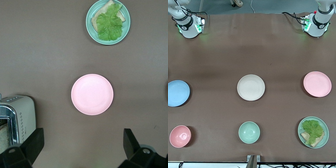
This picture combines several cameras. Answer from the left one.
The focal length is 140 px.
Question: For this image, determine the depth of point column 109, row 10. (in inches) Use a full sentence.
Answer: Looking through the camera, point column 109, row 10 is about 23.9 in away.

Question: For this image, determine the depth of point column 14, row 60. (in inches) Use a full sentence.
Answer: Looking through the camera, point column 14, row 60 is about 26.1 in away.

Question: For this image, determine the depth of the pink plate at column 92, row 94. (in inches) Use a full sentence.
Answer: Looking through the camera, the pink plate at column 92, row 94 is about 25.9 in away.

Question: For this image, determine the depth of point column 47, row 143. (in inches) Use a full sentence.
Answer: Looking through the camera, point column 47, row 143 is about 27.3 in away.

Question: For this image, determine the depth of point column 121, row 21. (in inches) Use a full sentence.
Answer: Looking through the camera, point column 121, row 21 is about 24.0 in away.

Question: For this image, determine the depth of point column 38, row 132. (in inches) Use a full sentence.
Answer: Looking through the camera, point column 38, row 132 is about 5.5 in away.

